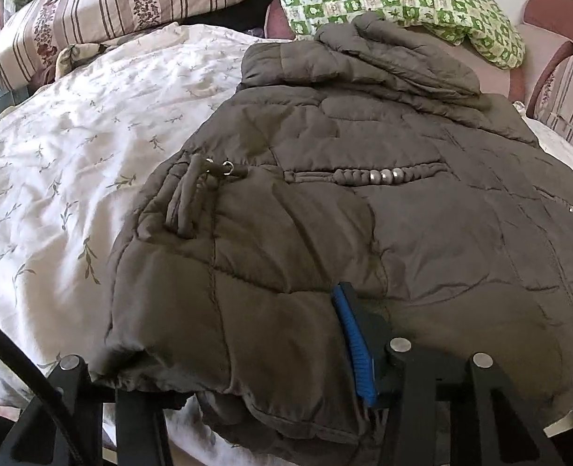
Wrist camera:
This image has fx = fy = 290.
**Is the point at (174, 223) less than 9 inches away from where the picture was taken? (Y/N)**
Y

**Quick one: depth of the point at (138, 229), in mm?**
112

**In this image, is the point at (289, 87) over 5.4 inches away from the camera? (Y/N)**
Y

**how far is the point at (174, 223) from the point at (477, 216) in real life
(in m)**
0.175

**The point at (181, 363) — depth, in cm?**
6.9

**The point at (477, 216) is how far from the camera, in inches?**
6.1

